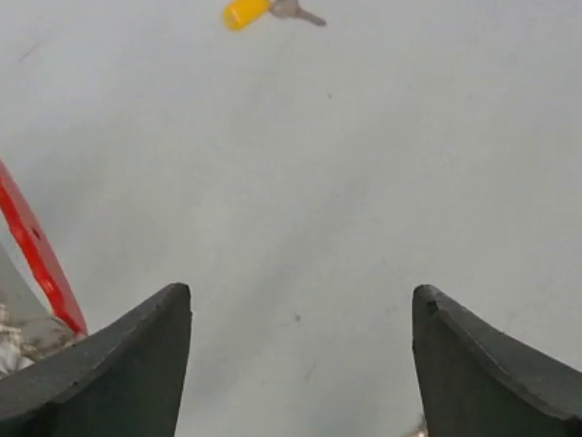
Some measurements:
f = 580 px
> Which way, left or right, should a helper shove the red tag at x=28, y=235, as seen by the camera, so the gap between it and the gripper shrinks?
Right
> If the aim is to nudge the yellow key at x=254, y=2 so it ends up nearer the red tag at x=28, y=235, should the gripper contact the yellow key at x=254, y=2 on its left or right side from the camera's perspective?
Right
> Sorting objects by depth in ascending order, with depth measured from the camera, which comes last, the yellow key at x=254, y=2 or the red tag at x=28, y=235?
The yellow key
